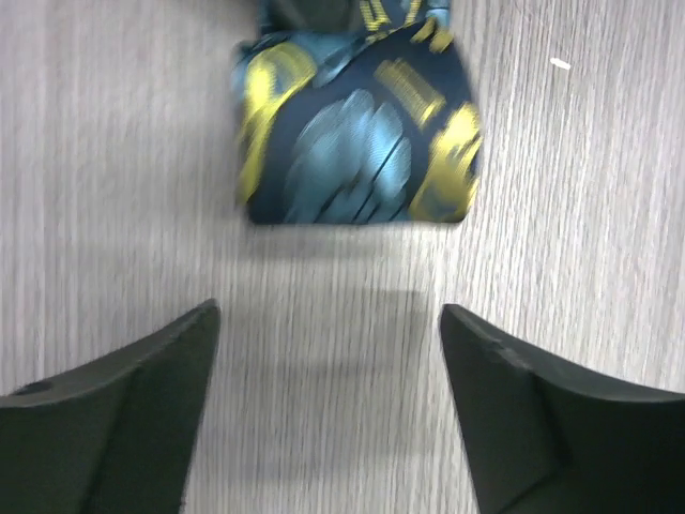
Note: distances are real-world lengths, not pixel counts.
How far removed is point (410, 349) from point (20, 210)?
0.149 metres

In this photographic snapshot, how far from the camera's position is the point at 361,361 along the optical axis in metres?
0.164

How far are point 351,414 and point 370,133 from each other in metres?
0.112

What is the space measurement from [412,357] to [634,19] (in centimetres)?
16.2

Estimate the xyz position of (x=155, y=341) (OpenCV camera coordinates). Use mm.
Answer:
(-47, 21, 106)

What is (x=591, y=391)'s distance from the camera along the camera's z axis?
0.071 m

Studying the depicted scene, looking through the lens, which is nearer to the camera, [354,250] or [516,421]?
[516,421]

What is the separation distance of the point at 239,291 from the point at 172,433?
59 mm

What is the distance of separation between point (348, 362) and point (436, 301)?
4.2cm

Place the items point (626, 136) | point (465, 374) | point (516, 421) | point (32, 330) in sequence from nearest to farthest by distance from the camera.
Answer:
point (516, 421), point (465, 374), point (32, 330), point (626, 136)

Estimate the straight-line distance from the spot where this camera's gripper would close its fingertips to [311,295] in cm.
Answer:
1.4

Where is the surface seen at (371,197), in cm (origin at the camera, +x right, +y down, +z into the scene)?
(0.7, -1.6, 10.7)

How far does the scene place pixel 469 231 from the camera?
0.165 meters

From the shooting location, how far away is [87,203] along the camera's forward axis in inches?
5.75

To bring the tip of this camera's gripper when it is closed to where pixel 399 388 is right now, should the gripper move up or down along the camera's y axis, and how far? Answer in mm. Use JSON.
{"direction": "down", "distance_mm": 33}

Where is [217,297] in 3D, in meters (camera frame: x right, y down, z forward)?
(-0.046, 0.014, 0.154)

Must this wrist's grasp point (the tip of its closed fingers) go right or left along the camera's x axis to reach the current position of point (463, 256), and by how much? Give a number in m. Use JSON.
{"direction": "right", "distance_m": 0.051}

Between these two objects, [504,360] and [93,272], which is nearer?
[504,360]

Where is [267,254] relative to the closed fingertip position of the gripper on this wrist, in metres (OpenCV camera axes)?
(-0.025, -0.020, 0.006)

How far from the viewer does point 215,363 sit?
6.15 inches

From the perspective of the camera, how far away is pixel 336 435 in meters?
0.165

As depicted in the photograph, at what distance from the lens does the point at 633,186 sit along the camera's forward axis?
17.3 centimetres

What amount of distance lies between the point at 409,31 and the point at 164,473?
12.6 cm

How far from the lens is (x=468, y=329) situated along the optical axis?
4.81 inches

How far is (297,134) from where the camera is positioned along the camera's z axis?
0.329 ft

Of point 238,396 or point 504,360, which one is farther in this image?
point 238,396

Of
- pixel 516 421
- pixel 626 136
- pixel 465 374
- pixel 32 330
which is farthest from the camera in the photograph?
pixel 626 136
